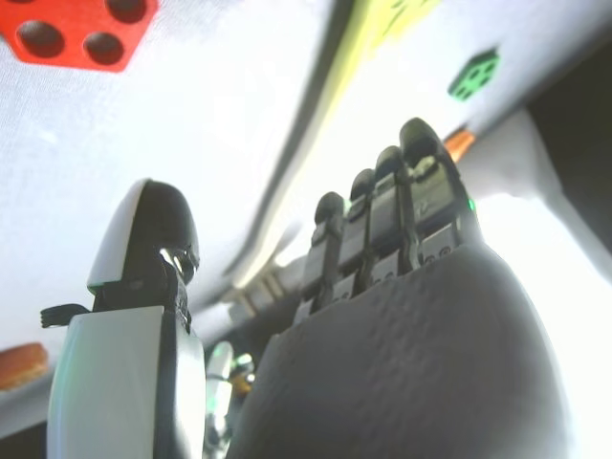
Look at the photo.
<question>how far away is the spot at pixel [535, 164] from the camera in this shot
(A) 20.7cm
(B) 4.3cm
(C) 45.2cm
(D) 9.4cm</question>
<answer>(C) 45.2cm</answer>
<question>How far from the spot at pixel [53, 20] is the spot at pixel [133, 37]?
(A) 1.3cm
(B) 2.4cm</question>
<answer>(B) 2.4cm</answer>
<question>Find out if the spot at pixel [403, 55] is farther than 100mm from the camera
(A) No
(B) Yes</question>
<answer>(B) Yes</answer>
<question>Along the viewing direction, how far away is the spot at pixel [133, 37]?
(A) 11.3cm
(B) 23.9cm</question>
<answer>(A) 11.3cm</answer>
